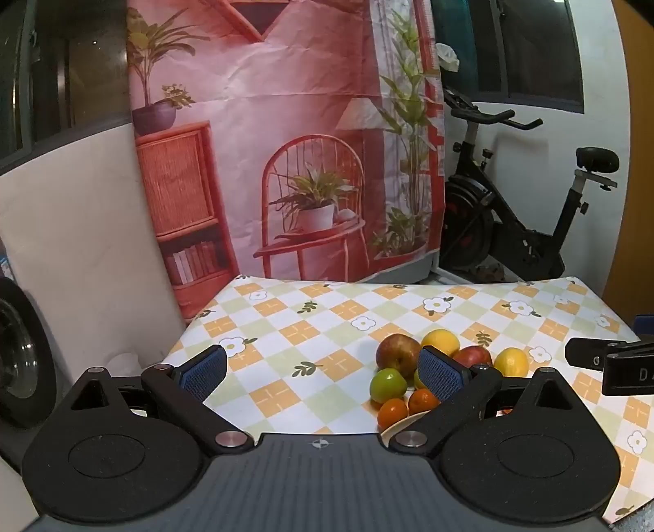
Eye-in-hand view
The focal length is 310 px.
In terms of depth, which comes first from the camera: pixel x=375, y=278 or pixel x=529, y=331? -> pixel x=529, y=331
Looking at this photo, is pixel x=68, y=364 farther from the camera than pixel x=575, y=257? True or false? -> false
Pixel x=86, y=189 vs pixel x=200, y=317: is the first one farther from the camera? True or false? -> true
what is distance of pixel x=355, y=313 to the camera
Report lengths in millimetres. -> ~572 mm
Based on this photo, what's the distance between pixel x=200, y=317 and pixel x=86, y=189 in millimetres? -> ~751 mm
